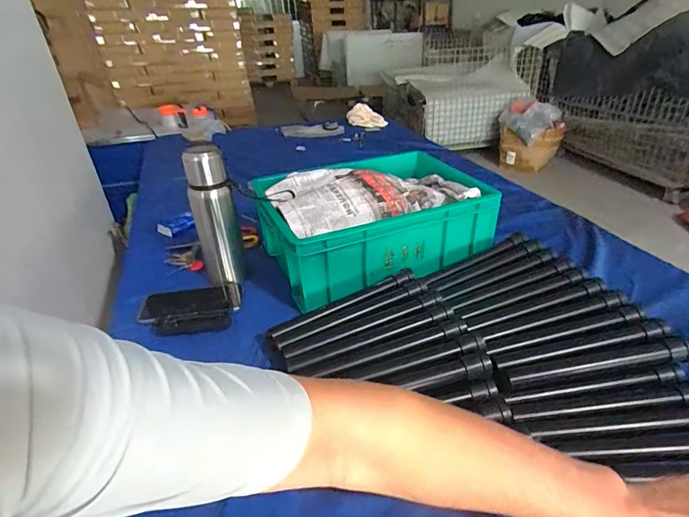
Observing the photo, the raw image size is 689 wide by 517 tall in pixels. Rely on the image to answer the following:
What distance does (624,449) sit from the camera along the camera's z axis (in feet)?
1.416

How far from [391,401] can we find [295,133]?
4.647 feet

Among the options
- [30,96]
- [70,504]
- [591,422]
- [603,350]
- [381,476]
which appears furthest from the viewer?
[30,96]

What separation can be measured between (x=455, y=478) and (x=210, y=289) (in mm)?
557

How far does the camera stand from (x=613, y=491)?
0.311 metres

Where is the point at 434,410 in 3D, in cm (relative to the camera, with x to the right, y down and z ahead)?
(6.9, 11.5, 30.6)

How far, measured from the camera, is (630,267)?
744 millimetres

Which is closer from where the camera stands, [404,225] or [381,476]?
[381,476]

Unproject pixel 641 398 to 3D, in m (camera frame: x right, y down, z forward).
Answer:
(0.365, 0.171, 0.477)

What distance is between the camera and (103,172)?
65.97 inches

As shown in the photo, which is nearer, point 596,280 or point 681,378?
point 681,378

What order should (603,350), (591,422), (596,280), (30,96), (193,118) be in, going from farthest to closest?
(193,118)
(30,96)
(596,280)
(603,350)
(591,422)

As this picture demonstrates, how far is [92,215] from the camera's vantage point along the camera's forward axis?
1.383 meters

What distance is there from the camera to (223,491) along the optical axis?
0.811 feet

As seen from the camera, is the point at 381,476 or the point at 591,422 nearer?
the point at 381,476

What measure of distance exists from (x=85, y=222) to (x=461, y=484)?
1.404 m

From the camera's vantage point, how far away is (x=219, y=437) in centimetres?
24.3

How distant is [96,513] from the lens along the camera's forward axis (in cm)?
23.4

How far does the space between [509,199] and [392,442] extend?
0.860 meters

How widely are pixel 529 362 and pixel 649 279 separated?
384 mm

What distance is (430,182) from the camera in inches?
33.98

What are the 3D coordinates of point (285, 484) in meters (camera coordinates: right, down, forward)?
(-0.039, 0.154, 0.285)

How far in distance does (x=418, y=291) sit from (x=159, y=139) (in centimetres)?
143.9
